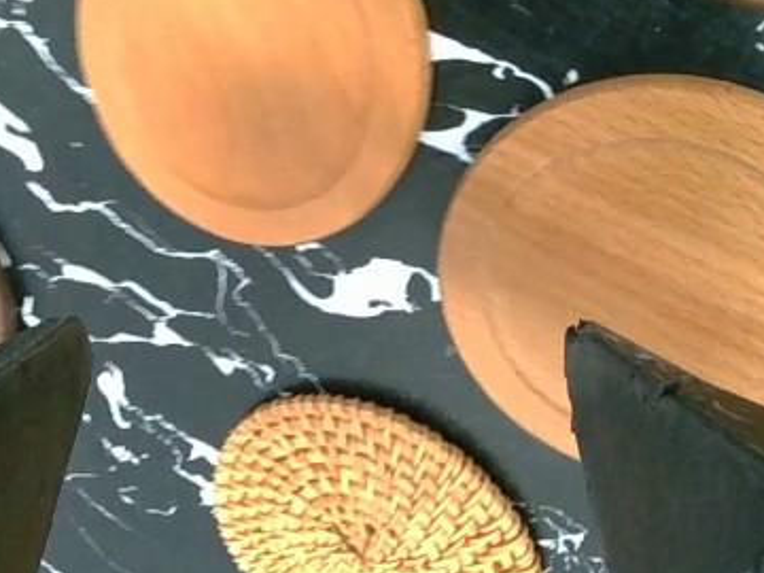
Along the gripper's pointing direction, the woven orange coaster @ (x=359, y=523) lies ahead of the fingertips by 0.006m.
Horizontally, the orange-brown coaster @ (x=251, y=24) is offset from the gripper to the left.
The gripper's remaining advance to be level with the orange-brown coaster @ (x=251, y=24) is 0.074m.
